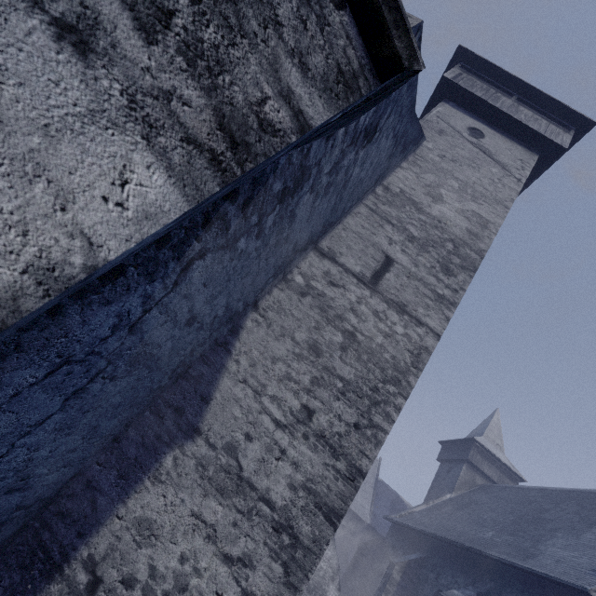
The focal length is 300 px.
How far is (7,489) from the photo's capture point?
7.29 feet

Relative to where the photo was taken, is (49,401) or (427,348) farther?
(427,348)

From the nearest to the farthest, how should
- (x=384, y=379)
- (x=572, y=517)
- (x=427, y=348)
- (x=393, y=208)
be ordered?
1. (x=384, y=379)
2. (x=427, y=348)
3. (x=393, y=208)
4. (x=572, y=517)

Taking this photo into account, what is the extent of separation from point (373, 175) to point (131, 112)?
5.31 m

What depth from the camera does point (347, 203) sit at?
16.9 feet

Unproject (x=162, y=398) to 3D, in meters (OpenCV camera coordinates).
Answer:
(-1.64, 1.21, 3.61)

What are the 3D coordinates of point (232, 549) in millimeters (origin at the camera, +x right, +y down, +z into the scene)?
(-672, 2579, 3051)

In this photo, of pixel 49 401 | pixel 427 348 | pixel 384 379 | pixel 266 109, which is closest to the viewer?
pixel 266 109

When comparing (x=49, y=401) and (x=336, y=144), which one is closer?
(x=49, y=401)

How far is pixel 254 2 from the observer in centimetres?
93

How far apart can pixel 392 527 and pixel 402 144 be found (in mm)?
22927

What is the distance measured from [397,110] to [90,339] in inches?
176

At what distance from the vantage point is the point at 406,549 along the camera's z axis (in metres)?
16.8

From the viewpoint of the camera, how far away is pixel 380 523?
27078mm

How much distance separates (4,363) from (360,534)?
106 ft

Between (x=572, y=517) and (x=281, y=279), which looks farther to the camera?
(x=572, y=517)

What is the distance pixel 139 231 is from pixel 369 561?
24.7 m

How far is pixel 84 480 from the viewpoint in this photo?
10.2 ft

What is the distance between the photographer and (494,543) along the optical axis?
42.1 feet

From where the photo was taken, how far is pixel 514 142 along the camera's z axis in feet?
26.8

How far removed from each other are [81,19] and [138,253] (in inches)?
50.5

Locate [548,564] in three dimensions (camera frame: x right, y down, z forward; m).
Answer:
(8.63, 9.20, 10.28)

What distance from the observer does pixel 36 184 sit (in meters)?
0.60
